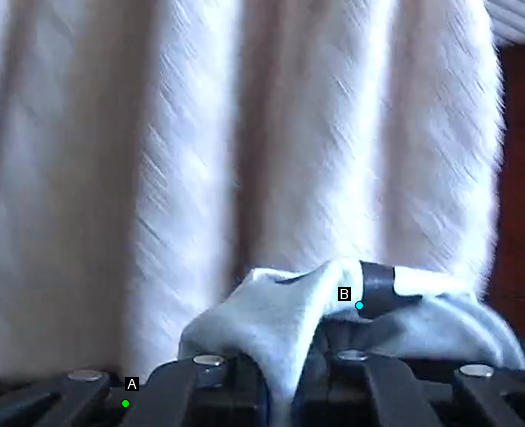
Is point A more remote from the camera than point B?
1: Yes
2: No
2

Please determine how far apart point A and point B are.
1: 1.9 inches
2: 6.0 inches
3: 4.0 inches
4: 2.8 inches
4

